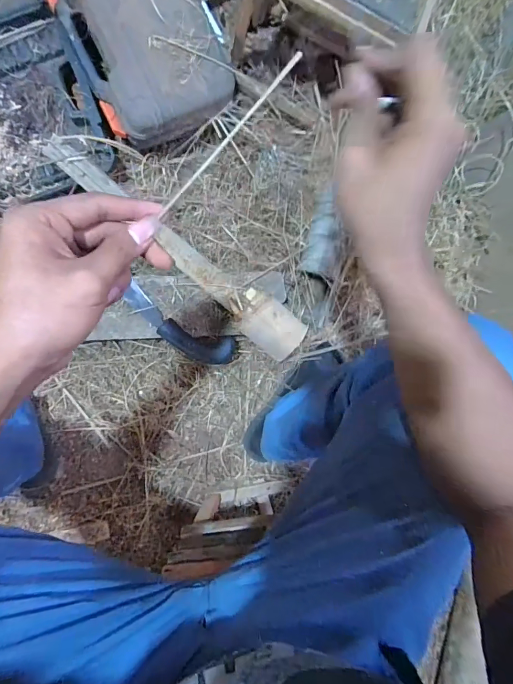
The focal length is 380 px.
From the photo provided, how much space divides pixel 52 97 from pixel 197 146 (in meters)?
0.282

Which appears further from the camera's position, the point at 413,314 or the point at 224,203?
the point at 224,203

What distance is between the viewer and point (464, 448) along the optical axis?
1.038 feet

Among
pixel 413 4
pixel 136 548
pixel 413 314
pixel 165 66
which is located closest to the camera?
pixel 413 314

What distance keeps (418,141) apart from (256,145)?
599mm

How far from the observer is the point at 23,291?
7.63 inches

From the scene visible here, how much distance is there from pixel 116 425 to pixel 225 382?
22.5 cm

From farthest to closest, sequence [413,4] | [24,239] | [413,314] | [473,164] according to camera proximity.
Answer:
[473,164]
[413,4]
[413,314]
[24,239]

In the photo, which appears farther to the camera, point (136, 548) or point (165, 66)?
point (136, 548)

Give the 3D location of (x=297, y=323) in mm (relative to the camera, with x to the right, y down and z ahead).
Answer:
(66, -33, 654)

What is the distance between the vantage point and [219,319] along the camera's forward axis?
0.710 m

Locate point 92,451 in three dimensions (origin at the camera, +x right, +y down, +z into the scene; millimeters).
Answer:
(-326, 214, 748)

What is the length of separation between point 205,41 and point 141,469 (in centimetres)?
77.7

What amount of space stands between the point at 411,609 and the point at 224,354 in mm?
418

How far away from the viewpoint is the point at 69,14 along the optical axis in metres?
0.583

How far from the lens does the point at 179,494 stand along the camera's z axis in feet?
2.568

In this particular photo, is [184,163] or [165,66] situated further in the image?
[184,163]

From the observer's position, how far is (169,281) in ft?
2.249

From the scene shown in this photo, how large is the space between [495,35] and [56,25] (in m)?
0.817

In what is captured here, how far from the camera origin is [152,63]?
59.8 centimetres

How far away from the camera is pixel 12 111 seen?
660 mm

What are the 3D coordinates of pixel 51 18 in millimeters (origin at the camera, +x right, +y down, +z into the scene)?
(-383, -600, 641)

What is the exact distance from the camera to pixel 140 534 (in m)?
0.761
